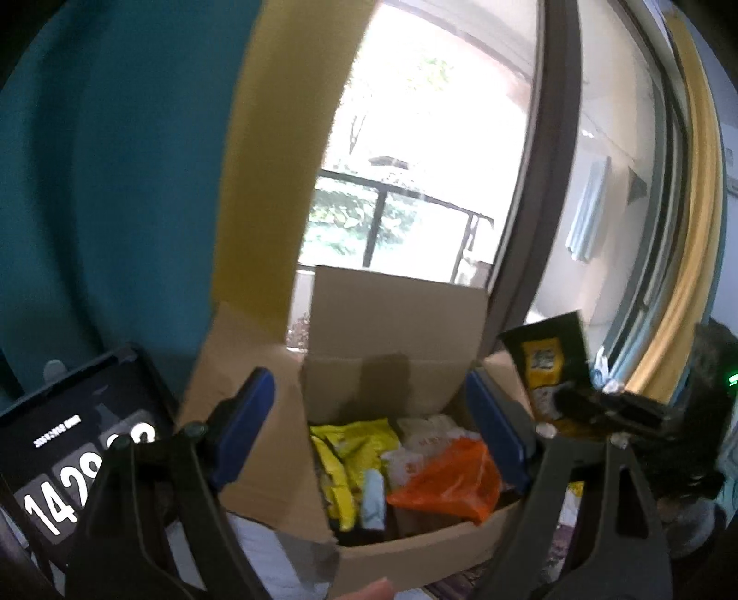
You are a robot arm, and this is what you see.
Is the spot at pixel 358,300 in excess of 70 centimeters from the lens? no
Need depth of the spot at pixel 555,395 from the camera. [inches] about 7.2 inches
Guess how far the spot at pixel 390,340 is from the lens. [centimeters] about 36.1 centimeters
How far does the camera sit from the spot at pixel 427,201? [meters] about 1.837 meters
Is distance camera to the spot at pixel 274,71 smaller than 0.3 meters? yes
